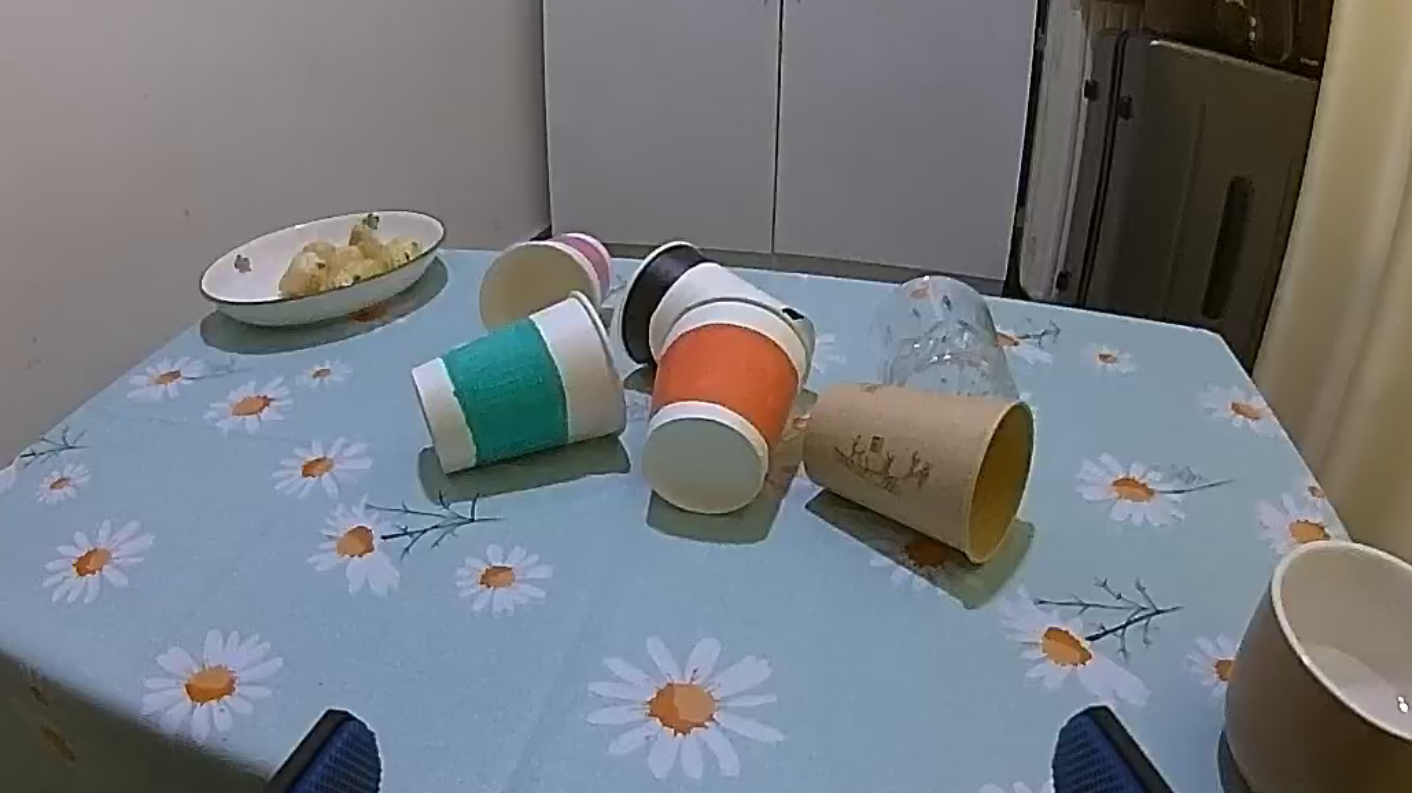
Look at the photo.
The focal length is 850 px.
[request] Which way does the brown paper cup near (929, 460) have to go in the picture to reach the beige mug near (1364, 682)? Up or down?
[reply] down
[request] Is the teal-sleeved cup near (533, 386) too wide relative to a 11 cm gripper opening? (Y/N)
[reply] N
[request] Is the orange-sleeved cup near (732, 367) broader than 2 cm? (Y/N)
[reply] Y
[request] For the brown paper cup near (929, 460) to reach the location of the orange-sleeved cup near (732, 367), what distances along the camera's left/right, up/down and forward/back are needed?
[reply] 7.7 cm to the left, 4.3 cm up, 4.4 cm forward
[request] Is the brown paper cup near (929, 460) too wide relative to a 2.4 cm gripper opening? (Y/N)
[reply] Y
